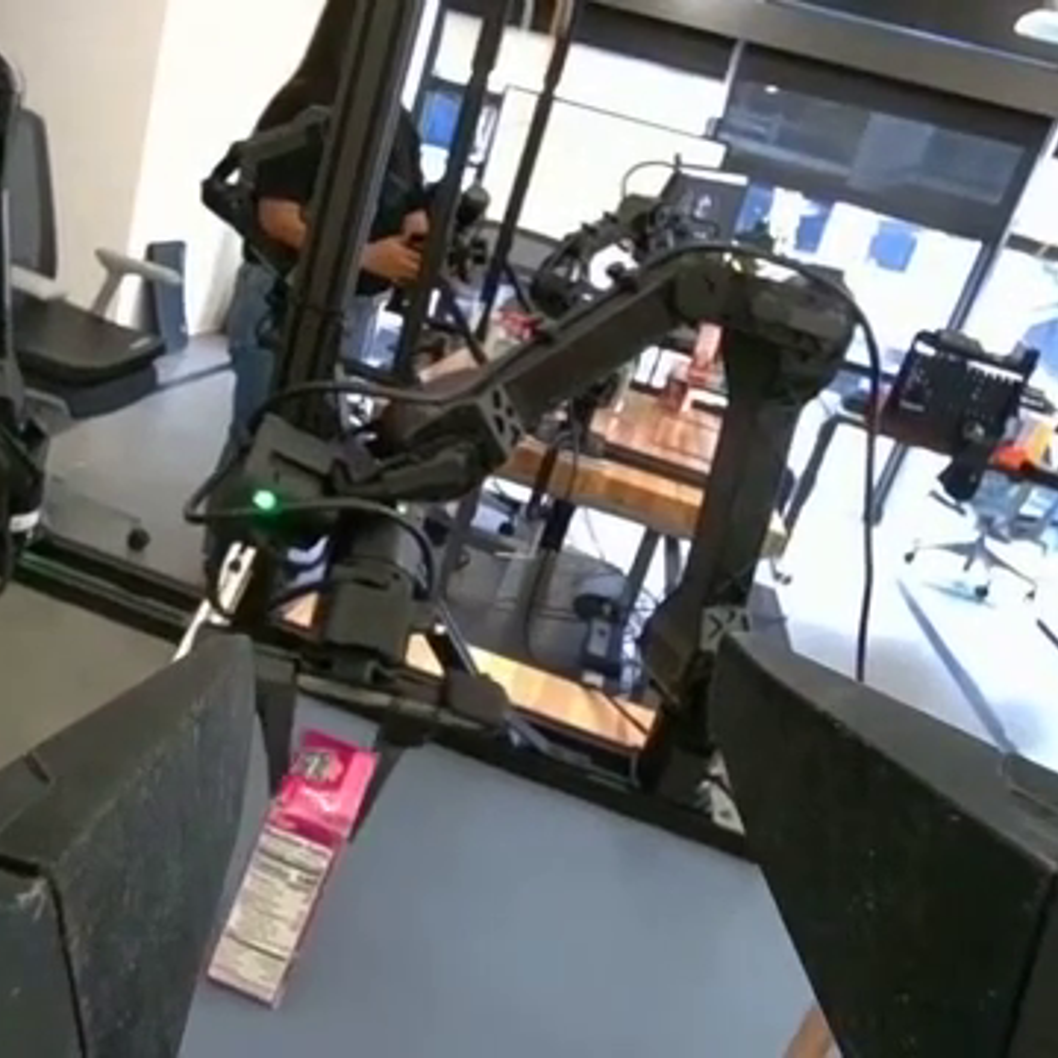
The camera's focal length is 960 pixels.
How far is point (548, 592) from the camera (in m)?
2.949
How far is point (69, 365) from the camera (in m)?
2.337
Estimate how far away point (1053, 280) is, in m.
3.679
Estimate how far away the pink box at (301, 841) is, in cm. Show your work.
Real size ≈ 13.7 cm
Edge pixels: (238, 992), (345, 740)
Size in the image = sqrt((345 - 238)^2 + (992 - 740)^2) = 274 px
Depth = focal length * real size / size in the image = 960 * 13.7 / 274 = 48.0 cm
